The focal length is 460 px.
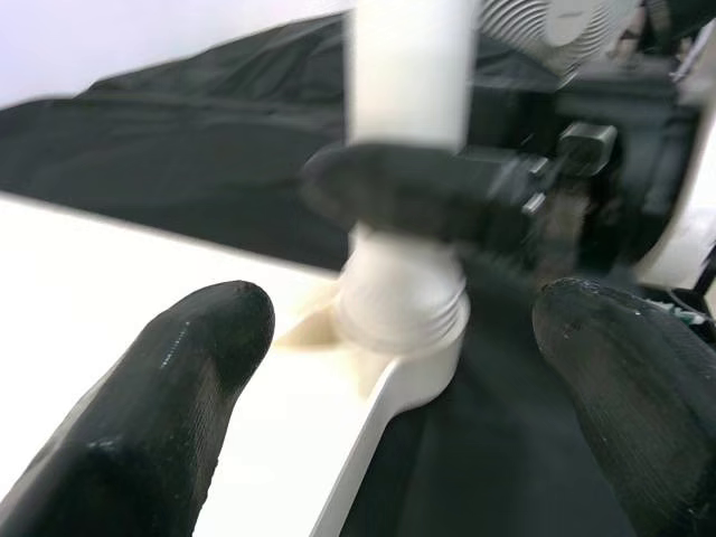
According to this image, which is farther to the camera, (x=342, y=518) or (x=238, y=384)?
(x=342, y=518)

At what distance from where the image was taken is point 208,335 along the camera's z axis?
74mm

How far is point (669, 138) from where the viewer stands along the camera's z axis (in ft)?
0.386

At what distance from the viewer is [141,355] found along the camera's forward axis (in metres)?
0.066

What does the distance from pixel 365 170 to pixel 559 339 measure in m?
0.071

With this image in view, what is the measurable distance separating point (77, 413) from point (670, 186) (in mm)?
138

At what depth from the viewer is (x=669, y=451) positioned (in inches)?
2.47

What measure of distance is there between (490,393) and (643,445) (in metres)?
0.159

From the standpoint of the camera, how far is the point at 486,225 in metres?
0.118

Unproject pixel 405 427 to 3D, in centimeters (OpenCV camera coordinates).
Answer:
(2.1, 7.5, 21.2)

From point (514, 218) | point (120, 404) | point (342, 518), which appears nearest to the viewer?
point (120, 404)

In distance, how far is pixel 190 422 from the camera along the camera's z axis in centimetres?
6.3

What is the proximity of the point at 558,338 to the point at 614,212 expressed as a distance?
60 millimetres

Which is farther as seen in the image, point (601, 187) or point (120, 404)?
point (601, 187)

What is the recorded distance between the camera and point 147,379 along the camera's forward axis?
0.062 meters

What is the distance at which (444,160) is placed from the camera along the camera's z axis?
0.123m

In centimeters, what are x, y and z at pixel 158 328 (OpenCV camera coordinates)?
(-3.2, 1.0, 7.2)

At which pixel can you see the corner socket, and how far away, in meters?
(403, 303), 0.186 meters
